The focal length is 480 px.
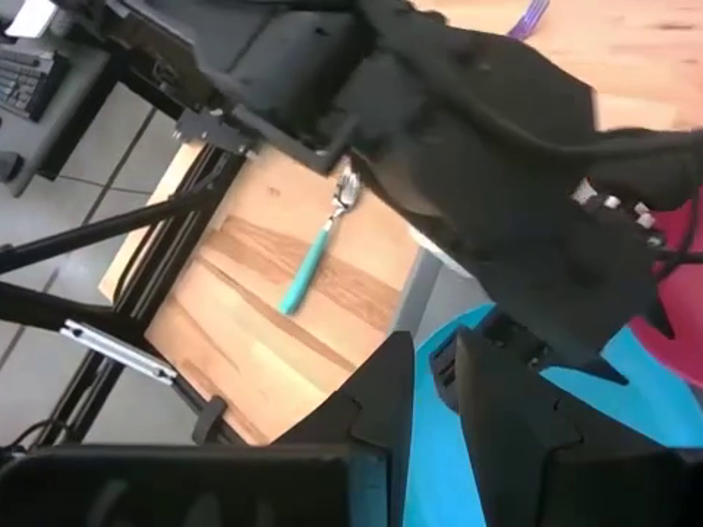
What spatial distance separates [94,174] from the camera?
2.864 m

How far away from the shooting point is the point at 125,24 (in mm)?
272

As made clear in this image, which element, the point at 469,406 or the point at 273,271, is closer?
the point at 469,406

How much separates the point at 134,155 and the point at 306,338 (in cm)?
251.4

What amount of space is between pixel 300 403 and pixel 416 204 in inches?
15.92

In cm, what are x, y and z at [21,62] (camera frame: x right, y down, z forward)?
(-76.3, -46.7, 116.4)

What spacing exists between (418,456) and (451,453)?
1.21 inches

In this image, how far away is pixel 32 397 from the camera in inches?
98.26

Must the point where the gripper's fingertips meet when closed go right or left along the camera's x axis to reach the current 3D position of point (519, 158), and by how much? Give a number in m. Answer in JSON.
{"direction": "right", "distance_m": 0.037}

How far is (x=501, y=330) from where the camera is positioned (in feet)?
0.833

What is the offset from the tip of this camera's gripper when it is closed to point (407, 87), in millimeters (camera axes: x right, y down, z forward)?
(0, -78, 51)

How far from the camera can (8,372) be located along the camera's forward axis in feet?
8.973

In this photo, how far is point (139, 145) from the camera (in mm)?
2699

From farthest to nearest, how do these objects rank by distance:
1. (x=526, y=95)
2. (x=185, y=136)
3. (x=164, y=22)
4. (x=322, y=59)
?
(x=185, y=136) → (x=164, y=22) → (x=322, y=59) → (x=526, y=95)

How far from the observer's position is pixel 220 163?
0.726 m

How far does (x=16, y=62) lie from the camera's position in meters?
1.186

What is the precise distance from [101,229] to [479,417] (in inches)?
25.43

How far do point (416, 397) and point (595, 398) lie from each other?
0.496 ft

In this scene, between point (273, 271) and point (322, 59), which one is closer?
point (322, 59)

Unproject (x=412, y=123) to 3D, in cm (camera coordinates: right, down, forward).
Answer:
(2.0, -4.6, 15.5)

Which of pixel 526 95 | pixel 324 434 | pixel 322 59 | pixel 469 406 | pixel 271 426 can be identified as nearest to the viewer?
pixel 324 434

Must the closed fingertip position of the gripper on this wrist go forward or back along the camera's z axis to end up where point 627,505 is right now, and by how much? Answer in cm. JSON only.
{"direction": "back", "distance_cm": 6.7}

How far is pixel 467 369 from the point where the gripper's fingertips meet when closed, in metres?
0.018

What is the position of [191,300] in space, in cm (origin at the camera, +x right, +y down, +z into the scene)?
(-22.2, 5.2, 68.6)

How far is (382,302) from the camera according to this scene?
1.658 feet

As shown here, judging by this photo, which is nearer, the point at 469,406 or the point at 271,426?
the point at 469,406

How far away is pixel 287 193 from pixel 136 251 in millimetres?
290
